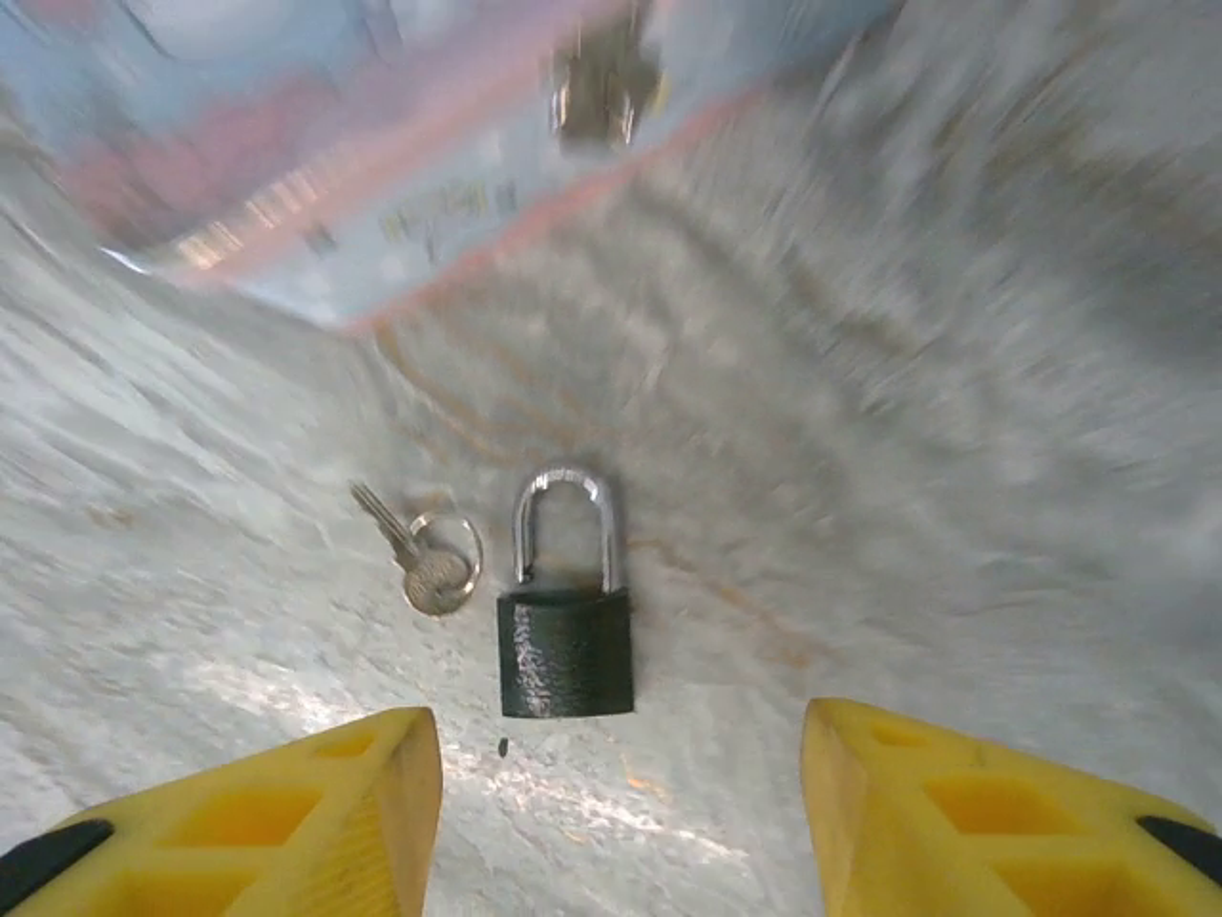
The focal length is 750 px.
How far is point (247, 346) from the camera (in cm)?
19.3
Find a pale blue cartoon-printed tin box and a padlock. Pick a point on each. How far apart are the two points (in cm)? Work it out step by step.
Pale blue cartoon-printed tin box: at (172, 142), depth ≈ 12.0 cm
Padlock: at (566, 635), depth ≈ 17.3 cm
Gap in the image plane ≈ 11.1 cm
Depth gap = 17.3 - 12.0 = 5.3 cm
Straight-line distance = √(gap in the image plane² + depth gap²) = √(11.1² + 5.3²) = 12.3 cm
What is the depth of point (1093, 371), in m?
0.174
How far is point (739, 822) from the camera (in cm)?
18.0
